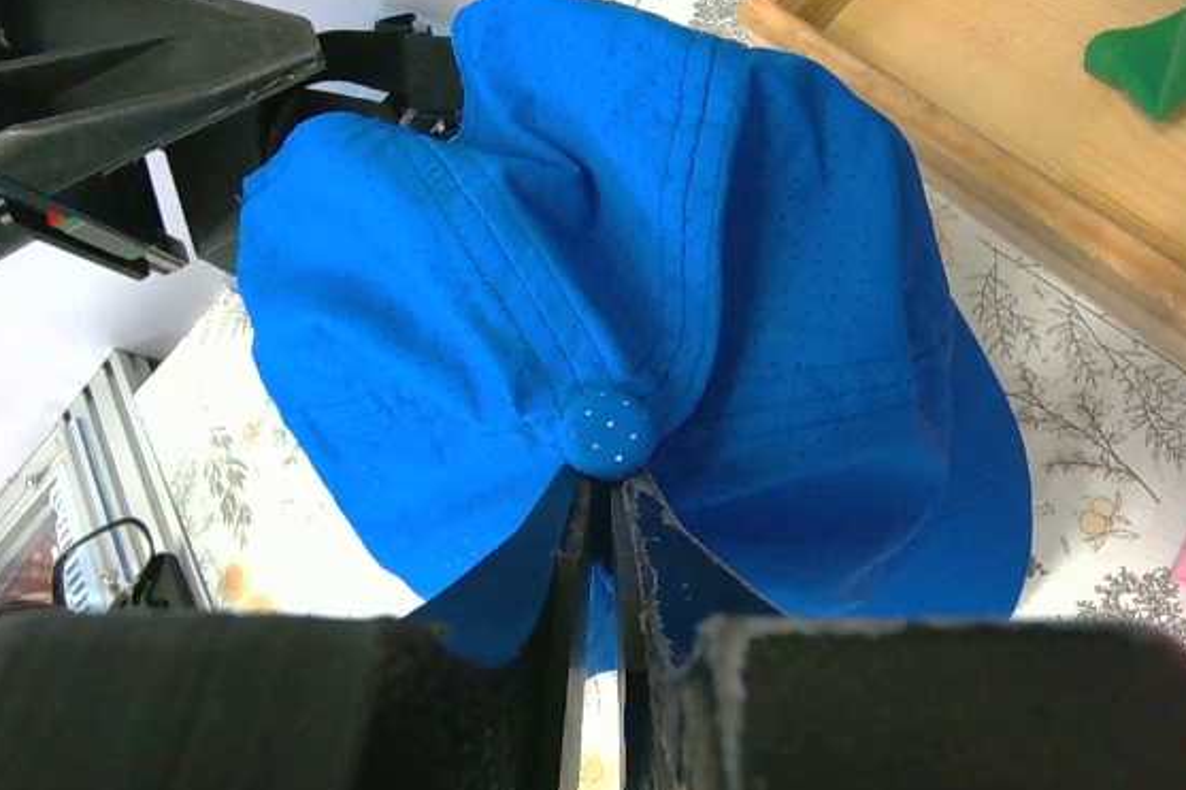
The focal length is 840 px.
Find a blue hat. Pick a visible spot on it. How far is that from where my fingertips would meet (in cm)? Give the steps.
Where the fingertips would meet: at (604, 475), depth: about 14.9 cm
Blue hat: at (665, 260), depth: about 15.3 cm
Forward = object depth - fingertip depth = 15.3 - 14.9 = 0.4 cm
Right of the fingertips: about 1.1 cm
Down from the fingertips: about -3.9 cm
Distance = sqrt(forward^2 + right^2 + down^2) = sqrt(0.4^2 + 1.1^2 + (-3.9)^2) = 4.1 cm
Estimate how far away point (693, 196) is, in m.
0.15
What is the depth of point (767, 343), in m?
0.16
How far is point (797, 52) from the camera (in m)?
0.41
